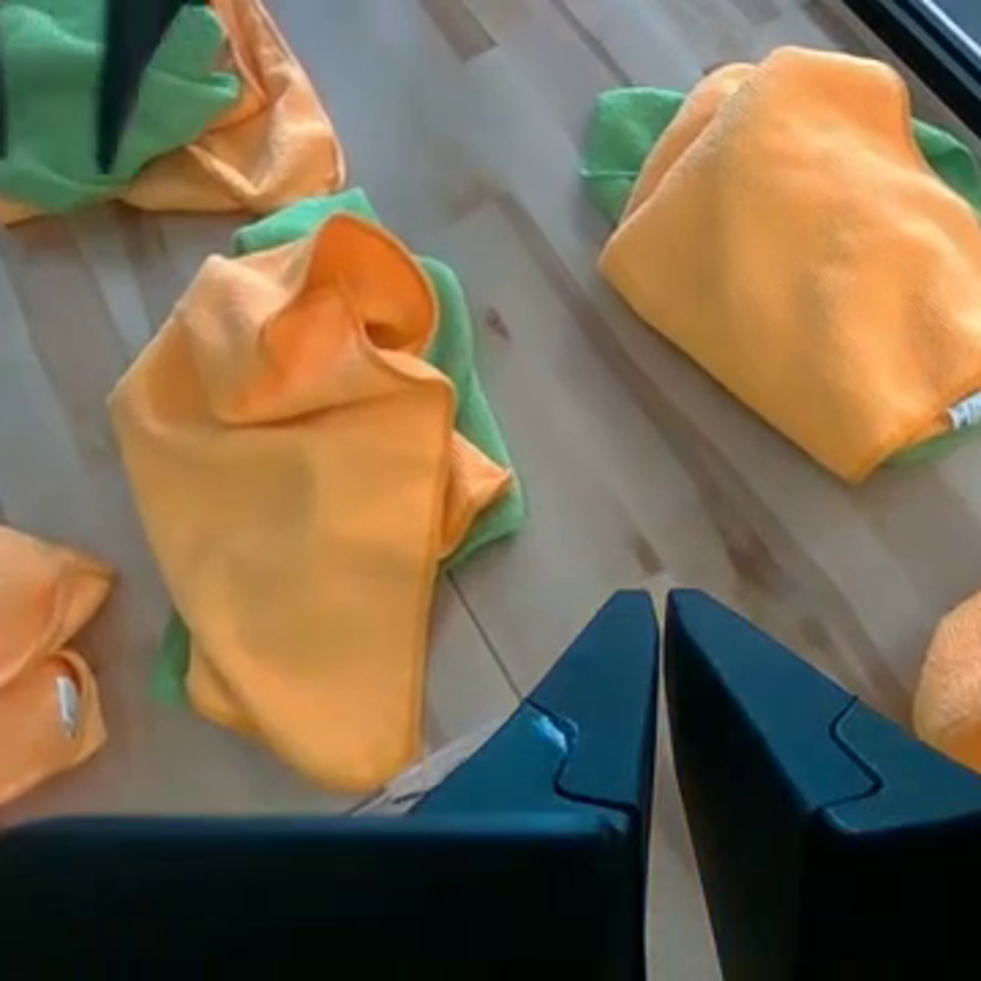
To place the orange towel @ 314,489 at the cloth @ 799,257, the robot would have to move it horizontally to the right in the image.
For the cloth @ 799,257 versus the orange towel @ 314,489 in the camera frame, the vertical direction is up.
